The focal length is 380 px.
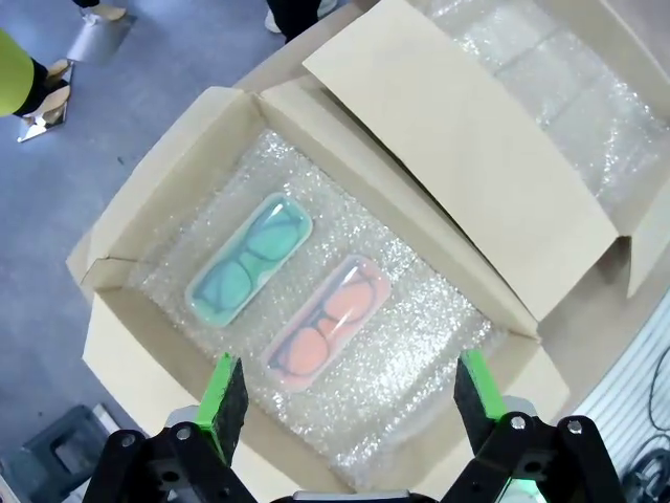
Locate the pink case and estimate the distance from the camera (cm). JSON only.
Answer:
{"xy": [327, 324], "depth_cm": 41.4}

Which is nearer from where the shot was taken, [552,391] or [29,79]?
[552,391]

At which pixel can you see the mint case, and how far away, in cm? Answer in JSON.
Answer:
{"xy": [250, 261], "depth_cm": 41.7}

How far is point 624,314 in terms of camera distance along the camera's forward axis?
40.4 centimetres

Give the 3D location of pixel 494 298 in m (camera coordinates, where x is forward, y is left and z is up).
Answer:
(0.385, -0.173, -0.044)

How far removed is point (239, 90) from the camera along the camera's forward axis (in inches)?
13.72

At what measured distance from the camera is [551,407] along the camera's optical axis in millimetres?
369

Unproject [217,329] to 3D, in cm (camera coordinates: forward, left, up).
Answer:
(41.6, 13.5, -8.3)

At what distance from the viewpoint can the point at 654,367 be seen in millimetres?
545

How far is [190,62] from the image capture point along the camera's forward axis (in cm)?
127.2

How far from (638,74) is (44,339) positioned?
6.256 ft

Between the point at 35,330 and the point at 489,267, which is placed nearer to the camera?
the point at 489,267

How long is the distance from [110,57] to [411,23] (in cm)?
156.4

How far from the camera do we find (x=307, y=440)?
0.407 m

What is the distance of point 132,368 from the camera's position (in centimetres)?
33.4

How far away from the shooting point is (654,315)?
553 mm

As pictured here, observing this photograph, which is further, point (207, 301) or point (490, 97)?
point (207, 301)

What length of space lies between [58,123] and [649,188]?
6.216 feet

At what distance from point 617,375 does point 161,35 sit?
1.866m
